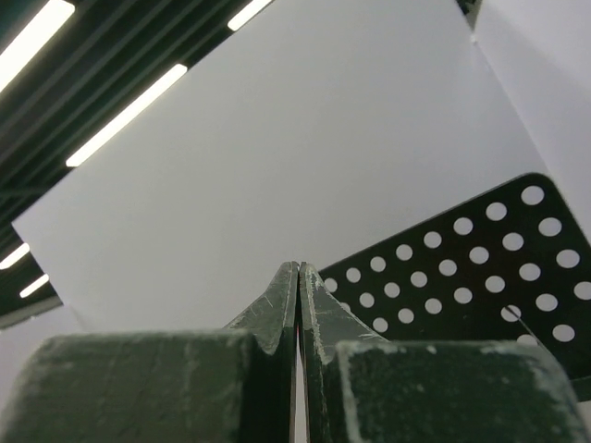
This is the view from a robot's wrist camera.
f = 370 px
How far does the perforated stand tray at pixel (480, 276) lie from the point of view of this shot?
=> ~46.8 cm
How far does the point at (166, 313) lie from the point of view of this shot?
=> ~94.3 cm
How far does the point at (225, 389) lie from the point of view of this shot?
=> ~3.3 cm
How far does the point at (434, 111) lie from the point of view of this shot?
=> ~68.2 cm
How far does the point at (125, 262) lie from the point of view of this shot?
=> ~95.4 cm
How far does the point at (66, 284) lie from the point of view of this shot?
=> ~103.1 cm
